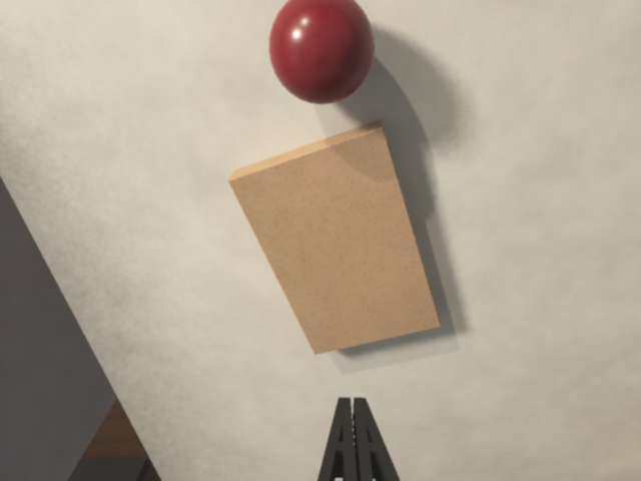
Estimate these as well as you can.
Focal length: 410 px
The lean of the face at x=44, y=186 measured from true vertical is 90 degrees.
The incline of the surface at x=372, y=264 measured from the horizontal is 0 degrees.
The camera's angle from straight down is 30 degrees.
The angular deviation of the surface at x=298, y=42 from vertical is 68 degrees.
